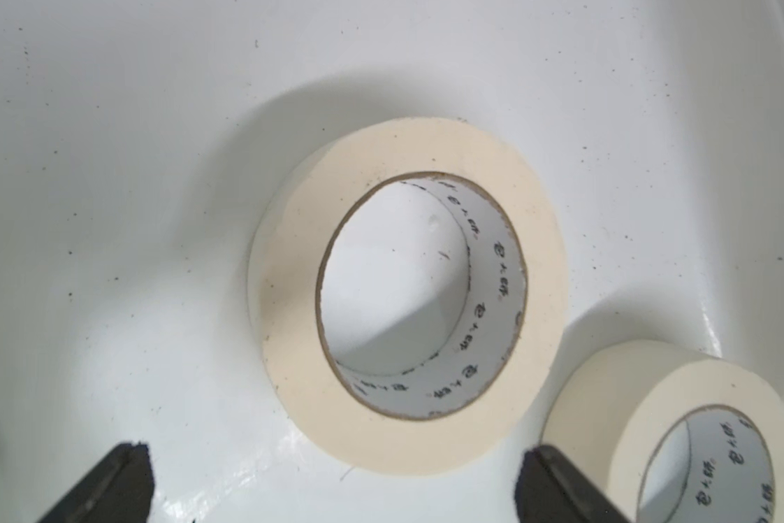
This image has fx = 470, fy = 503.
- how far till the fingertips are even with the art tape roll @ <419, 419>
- 4.7 cm
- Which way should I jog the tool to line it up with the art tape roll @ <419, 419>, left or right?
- right
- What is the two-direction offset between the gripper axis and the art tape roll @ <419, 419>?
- right: 2.5 cm / down: 4.2 cm
